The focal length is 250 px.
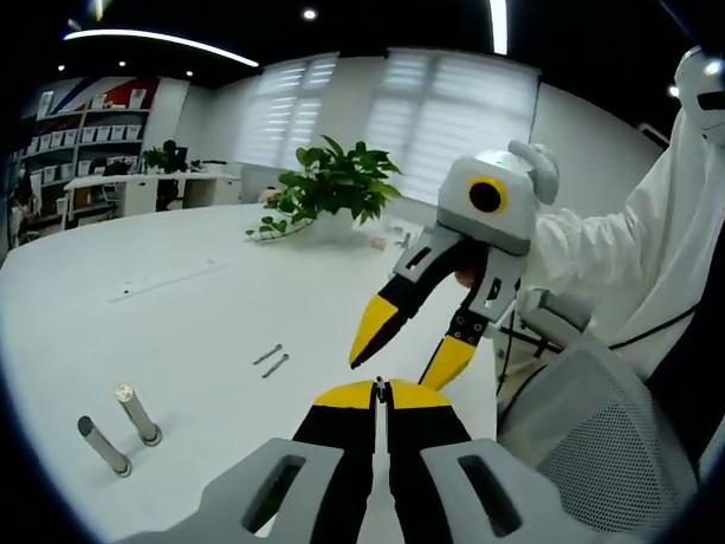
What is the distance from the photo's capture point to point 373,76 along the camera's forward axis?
7.436 ft

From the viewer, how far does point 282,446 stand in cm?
5.6

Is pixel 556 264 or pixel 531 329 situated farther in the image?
pixel 531 329

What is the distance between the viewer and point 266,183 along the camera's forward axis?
1.59 meters

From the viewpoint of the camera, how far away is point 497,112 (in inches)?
71.48

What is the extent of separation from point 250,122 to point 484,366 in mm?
4375

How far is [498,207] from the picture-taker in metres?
0.14

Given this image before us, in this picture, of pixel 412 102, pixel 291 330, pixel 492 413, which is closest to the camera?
pixel 492 413

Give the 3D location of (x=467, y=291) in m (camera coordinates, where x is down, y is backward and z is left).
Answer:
(0.059, -0.710, -0.318)

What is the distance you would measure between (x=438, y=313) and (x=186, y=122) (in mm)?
5813

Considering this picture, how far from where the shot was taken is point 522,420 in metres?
0.23

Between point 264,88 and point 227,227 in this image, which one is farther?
point 264,88

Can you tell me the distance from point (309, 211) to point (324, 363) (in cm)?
52.9

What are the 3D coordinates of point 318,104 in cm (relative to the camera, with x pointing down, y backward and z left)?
(-213.2, -264.9, 58.9)

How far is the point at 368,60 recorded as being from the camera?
2.24 m

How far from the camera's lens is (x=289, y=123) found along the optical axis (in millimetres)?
2898

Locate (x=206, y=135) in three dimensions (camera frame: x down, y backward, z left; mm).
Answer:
(-2769, -3821, 3241)

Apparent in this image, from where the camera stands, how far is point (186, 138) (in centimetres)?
367.5

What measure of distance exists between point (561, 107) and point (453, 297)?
2.57 metres

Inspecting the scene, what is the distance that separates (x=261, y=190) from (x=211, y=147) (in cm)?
365.8

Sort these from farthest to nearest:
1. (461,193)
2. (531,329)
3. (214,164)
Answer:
(214,164)
(531,329)
(461,193)

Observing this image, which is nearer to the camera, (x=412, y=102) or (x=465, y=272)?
(x=465, y=272)
